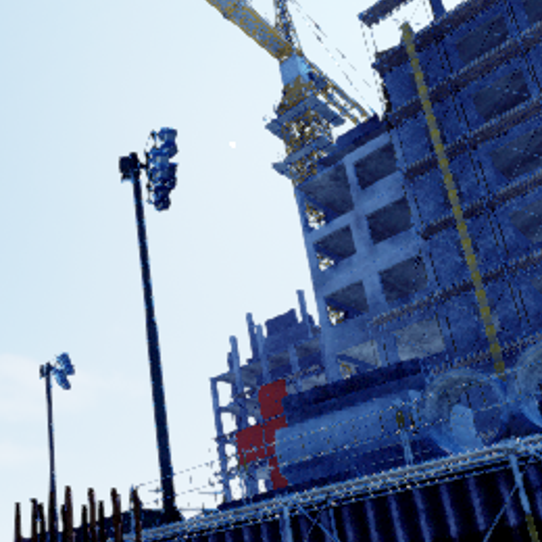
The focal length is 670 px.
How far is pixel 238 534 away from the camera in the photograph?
13.8 meters

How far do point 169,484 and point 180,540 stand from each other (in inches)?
78.2

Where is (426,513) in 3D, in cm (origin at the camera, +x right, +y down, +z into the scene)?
(271, 432, 1146)

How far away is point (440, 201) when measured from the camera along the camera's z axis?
40.6 meters

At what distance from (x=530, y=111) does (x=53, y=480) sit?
31568mm

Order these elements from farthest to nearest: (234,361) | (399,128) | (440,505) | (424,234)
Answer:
(234,361)
(399,128)
(424,234)
(440,505)

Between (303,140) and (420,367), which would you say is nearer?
(420,367)

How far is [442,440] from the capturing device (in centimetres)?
1281

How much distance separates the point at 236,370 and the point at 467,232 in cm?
4413

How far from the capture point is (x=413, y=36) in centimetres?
4302

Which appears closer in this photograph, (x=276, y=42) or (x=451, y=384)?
(x=451, y=384)

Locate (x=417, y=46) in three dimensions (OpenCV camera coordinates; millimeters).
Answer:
(8802, -13282, 43925)

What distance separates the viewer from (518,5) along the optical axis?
41334 mm

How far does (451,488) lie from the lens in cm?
1137

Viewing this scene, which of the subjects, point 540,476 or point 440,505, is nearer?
point 540,476

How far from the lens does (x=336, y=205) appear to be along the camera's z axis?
166ft

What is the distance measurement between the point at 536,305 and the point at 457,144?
1020 cm

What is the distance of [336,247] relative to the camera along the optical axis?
47.7 metres

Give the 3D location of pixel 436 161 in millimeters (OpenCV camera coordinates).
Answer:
(9427, -5962, 40626)

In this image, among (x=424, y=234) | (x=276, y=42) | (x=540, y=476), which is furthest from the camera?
(x=276, y=42)

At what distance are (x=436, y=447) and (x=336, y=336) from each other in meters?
29.9

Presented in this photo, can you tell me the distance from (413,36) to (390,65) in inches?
94.8

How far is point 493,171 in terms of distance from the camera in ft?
128
